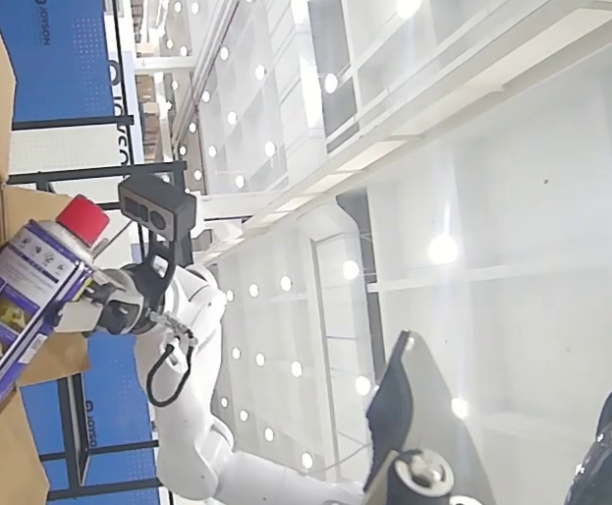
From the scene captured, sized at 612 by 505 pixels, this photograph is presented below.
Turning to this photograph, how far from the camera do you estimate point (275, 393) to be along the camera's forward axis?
6377 mm

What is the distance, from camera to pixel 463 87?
476.3cm

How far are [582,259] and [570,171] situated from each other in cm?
74.2

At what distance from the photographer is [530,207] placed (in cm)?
475.4

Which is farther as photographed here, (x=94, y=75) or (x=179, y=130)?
(x=179, y=130)

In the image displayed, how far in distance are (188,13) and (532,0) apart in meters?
3.727

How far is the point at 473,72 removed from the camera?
15.213 feet

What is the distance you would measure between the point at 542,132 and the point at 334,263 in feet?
7.650

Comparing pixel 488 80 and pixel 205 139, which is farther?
pixel 205 139

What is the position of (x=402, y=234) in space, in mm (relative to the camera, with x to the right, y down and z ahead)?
(960, -172, 5365)

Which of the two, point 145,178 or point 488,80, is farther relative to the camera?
point 488,80

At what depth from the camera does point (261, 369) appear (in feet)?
21.412

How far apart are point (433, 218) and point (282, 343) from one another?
95.96 inches

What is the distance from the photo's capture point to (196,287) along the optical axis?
509 millimetres

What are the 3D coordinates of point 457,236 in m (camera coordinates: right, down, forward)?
(1.362, -0.131, 4.936)

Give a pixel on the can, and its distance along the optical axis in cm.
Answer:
(0, 321), 28.1 cm

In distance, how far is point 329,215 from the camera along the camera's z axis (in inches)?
238.63

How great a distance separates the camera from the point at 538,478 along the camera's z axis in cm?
438.0
